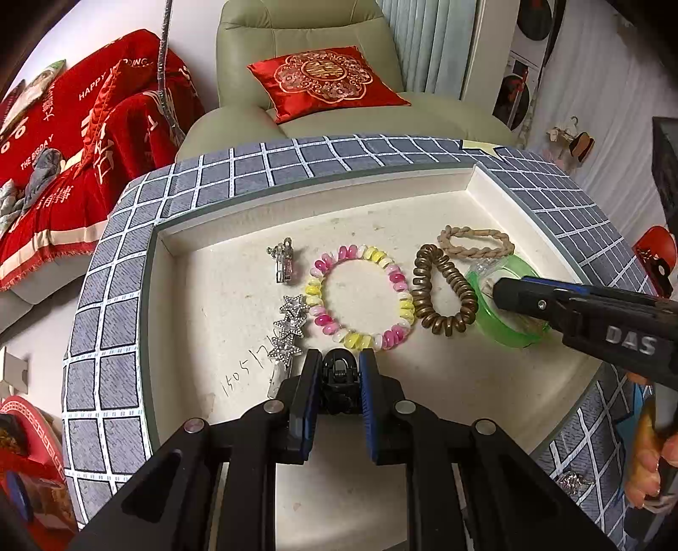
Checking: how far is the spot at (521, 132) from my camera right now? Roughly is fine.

1.51 metres

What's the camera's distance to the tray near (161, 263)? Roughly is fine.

0.15 metres

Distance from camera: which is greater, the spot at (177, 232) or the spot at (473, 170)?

the spot at (473, 170)

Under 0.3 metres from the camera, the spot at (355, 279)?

yes

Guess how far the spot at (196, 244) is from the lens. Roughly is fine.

0.17 metres

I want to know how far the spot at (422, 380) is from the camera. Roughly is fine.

0.13 metres

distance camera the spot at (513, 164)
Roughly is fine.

0.31 metres

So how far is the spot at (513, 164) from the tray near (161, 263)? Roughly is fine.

0.46 metres

